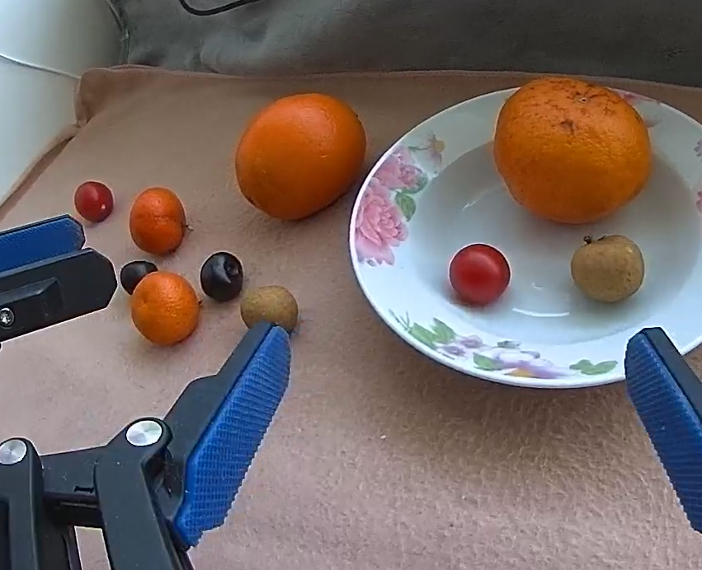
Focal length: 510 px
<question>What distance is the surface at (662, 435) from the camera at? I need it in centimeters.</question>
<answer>8.4 centimeters</answer>
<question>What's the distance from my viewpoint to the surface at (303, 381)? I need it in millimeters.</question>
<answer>221 millimeters</answer>
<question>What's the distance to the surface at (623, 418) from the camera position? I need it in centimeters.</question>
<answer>16.2 centimeters</answer>
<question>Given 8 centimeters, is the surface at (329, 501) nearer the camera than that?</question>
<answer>No</answer>
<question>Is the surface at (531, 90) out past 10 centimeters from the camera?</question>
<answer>Yes</answer>
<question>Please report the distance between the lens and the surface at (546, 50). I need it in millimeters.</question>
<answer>263 millimeters</answer>
